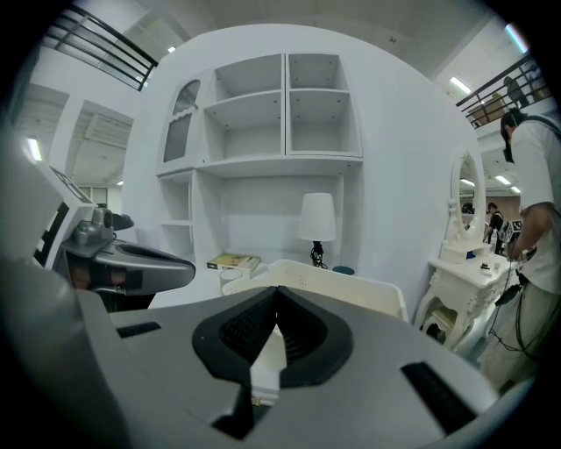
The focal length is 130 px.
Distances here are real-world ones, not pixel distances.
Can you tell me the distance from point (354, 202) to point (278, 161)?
1.164 feet

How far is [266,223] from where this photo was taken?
29.55 inches

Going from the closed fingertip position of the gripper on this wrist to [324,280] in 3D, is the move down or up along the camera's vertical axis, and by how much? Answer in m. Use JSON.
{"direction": "down", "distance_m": 0.120}

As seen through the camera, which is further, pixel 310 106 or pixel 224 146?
pixel 224 146

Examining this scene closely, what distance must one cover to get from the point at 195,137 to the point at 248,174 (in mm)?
325

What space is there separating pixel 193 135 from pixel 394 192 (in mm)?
937

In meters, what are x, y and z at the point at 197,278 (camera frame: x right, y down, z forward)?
(-0.383, 0.258, 0.525)

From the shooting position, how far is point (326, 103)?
47.3 centimetres

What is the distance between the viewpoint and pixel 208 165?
500mm

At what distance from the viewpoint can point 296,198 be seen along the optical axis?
0.71m

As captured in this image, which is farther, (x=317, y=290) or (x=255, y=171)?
(x=255, y=171)

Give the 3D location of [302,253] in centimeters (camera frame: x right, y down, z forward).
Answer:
(12.3, 17.1, 72.4)

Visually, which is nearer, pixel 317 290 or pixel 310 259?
pixel 317 290

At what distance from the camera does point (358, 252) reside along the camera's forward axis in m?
0.46

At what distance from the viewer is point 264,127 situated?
2.233 ft

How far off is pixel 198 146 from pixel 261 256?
0.66m

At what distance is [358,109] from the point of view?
386 mm

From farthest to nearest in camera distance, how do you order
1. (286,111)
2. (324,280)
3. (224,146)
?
(224,146) → (286,111) → (324,280)

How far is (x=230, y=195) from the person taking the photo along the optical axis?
0.76 metres

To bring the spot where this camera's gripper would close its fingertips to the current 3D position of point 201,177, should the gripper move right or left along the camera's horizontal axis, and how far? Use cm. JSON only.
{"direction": "left", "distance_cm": 37.3}

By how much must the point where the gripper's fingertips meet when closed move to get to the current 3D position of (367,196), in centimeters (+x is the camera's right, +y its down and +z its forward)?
(31.7, -14.5, 31.3)

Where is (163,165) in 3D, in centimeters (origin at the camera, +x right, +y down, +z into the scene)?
(-61.2, -29.9, 52.4)

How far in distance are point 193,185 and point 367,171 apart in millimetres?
717

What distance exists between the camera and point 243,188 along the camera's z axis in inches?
29.47

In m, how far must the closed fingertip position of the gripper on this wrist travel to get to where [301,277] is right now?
0.34

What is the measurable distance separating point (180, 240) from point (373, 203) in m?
1.07

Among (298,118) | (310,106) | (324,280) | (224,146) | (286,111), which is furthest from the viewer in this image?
(224,146)
